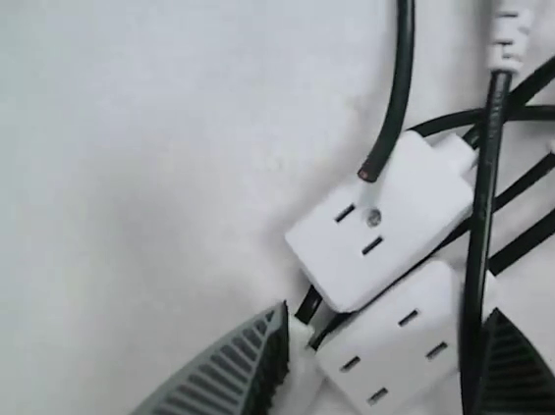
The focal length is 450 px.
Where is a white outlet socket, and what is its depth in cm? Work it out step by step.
Location: (393, 353)
Edge pixels: (341, 392), (459, 304)
Size in pixels = √((459 - 341)² + (392 - 304)²) = 147 px
True size ≈ 4.5 cm
Distance from the camera = focal length · true size / size in pixels = 450 · 4.5 / 147 = 13.8 cm
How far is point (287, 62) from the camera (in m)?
0.134
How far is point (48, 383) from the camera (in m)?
0.179
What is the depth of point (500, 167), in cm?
13.2
